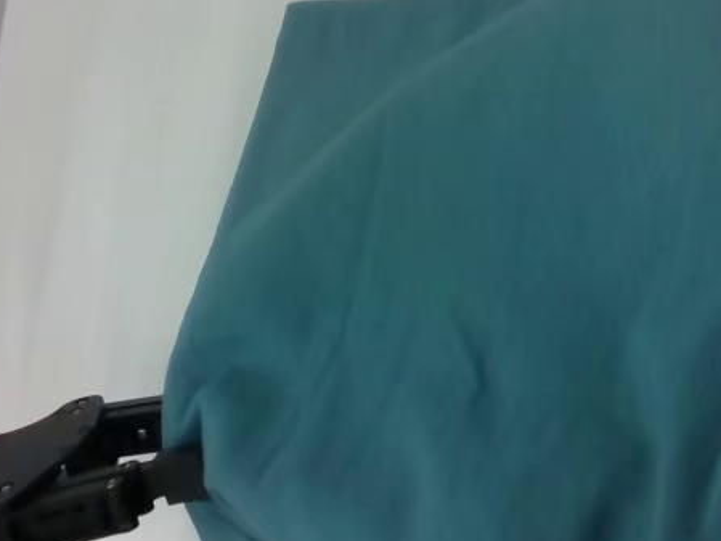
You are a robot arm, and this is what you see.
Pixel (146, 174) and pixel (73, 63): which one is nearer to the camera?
Pixel (146, 174).
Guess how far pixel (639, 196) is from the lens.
0.261 m.
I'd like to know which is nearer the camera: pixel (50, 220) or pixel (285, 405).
Pixel (285, 405).
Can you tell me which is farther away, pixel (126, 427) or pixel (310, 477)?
Pixel (126, 427).
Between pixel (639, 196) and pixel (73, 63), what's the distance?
0.468 m.
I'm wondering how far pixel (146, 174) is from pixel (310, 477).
0.265 m.
